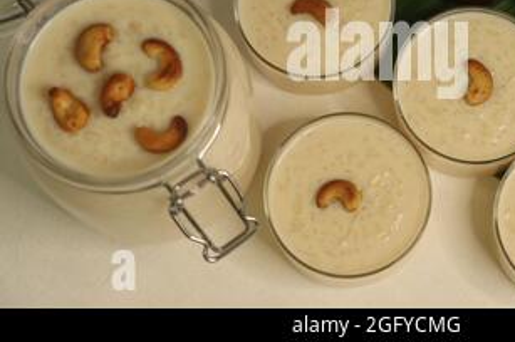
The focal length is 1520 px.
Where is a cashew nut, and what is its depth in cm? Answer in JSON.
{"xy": [163, 136], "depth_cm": 61.5}
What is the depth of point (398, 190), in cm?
71.3
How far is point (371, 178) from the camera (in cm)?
71.4
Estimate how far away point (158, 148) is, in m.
0.614
